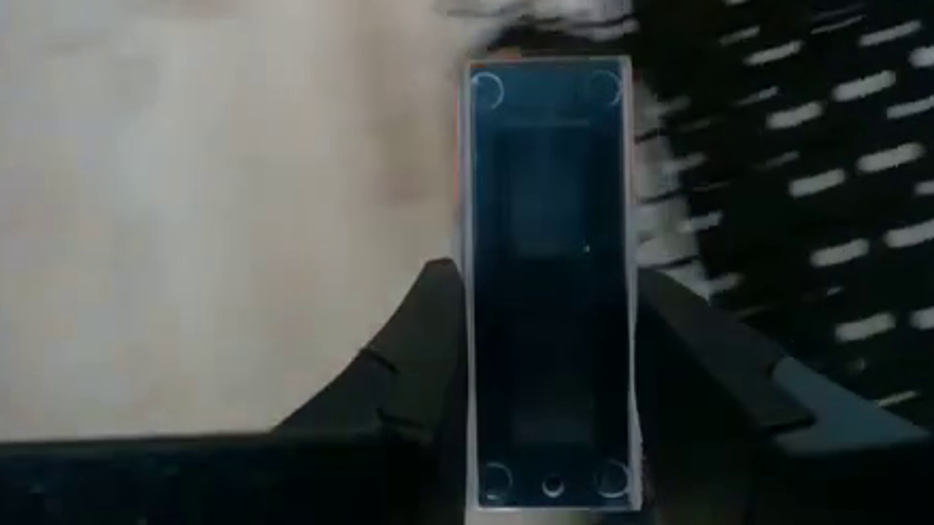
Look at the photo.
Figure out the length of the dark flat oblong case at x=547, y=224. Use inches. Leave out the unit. 2.4
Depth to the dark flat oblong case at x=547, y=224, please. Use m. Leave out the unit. 0.095
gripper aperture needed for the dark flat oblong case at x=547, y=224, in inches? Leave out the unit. 0.9
